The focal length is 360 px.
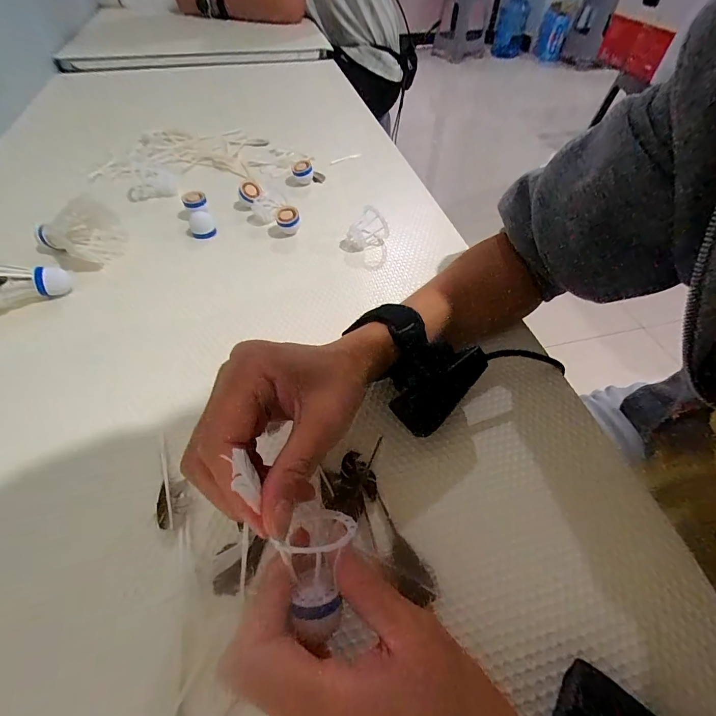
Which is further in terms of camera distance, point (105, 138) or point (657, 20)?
point (657, 20)

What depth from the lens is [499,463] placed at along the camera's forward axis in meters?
0.249

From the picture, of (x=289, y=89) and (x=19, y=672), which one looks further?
(x=289, y=89)

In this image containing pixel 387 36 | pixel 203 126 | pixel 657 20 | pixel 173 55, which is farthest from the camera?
pixel 657 20

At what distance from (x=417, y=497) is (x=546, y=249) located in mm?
203

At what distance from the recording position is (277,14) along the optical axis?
3.324 feet

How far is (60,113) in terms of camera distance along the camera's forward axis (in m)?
0.847

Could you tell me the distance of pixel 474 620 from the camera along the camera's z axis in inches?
7.59

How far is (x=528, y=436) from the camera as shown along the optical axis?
0.865 feet

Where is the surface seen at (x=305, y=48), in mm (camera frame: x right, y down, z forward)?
(-131, -769, 886)

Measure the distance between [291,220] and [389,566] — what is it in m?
0.342

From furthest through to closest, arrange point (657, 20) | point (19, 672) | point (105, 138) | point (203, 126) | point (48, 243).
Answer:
1. point (657, 20)
2. point (203, 126)
3. point (105, 138)
4. point (48, 243)
5. point (19, 672)

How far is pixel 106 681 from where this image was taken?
7.00 inches

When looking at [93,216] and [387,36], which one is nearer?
[93,216]

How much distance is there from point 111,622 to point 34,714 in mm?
42

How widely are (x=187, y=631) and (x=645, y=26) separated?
2.507 meters

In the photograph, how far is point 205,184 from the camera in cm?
49.1

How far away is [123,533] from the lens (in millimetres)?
220

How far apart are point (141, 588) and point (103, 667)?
0.113 ft

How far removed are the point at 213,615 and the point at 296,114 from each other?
1292 mm

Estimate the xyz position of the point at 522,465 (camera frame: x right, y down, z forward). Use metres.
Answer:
(0.114, 0.075, 0.248)

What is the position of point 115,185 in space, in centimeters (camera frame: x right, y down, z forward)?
(-31.7, -22.6, 46.6)

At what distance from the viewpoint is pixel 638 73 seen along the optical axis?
165.3cm
